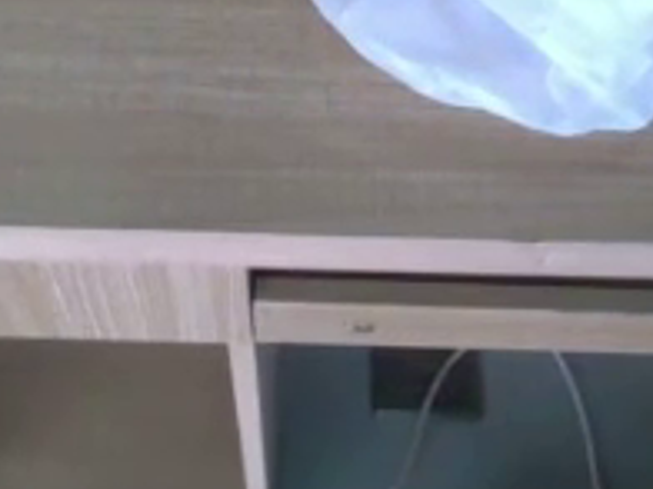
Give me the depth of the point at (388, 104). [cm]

46.3 centimeters or so.

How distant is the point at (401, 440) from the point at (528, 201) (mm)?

Roughly 708 millimeters in a straight line.

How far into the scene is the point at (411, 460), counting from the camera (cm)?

It's roughly 111.4 centimeters from the lens.

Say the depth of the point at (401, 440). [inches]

Estimated at 44.1 inches.

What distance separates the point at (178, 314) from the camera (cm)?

It's 53.0 centimeters away.

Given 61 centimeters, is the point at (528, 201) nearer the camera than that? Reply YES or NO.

YES

